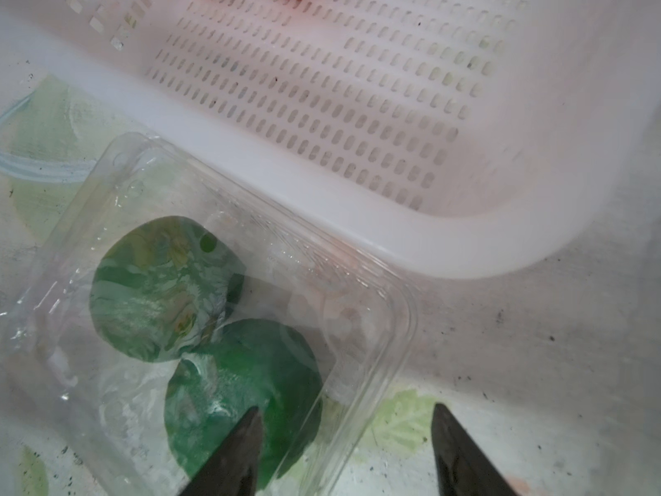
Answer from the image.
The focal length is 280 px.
Query: does the gripper need to shift right to line up with the container at [315, 284]
Result: no
Query: Compute the x-y correction (end-effector frame, no approach) needed to point the gripper at the green fruit at [166, 288]. (in cm) Number only. Use signs: + is right and up.
Result: (-9.4, 1.0)
Query: How much more forward travel do the fingers need to be level with the container at [315, 284]? (in cm) Number only.
Result: 9.2
Query: Measured only along the gripper's pointing direction, how far away from the fingertips is the green fruit at [166, 288]? (in cm) Number only.
Result: 6.0
